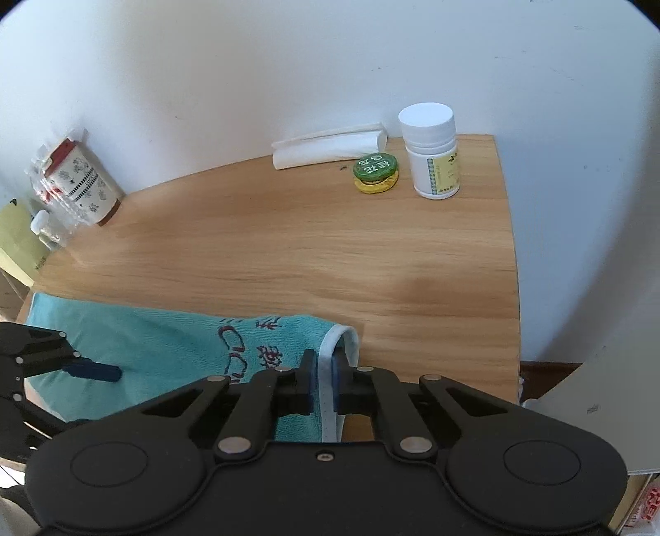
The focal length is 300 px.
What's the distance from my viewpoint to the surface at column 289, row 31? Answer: I'd estimate 0.220 m.
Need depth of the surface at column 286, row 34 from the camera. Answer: Its depth is about 0.224 m.
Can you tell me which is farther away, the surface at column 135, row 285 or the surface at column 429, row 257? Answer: That's the surface at column 135, row 285.
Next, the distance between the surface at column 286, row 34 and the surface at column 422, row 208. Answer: I'd say 0.219 m.
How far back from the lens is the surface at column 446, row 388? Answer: Depth: 0.084 m.
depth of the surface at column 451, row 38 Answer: Around 0.191 m.
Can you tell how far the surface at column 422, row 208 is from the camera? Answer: I'd estimate 0.235 m.
